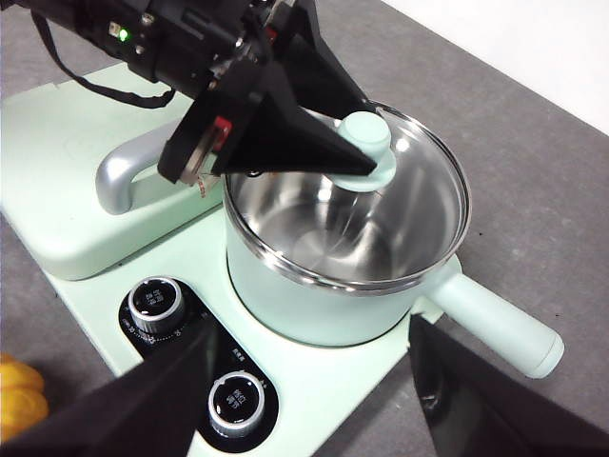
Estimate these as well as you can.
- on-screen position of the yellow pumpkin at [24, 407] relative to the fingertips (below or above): below
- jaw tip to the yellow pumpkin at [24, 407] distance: 24.4 centimeters
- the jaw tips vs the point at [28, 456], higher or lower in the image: higher
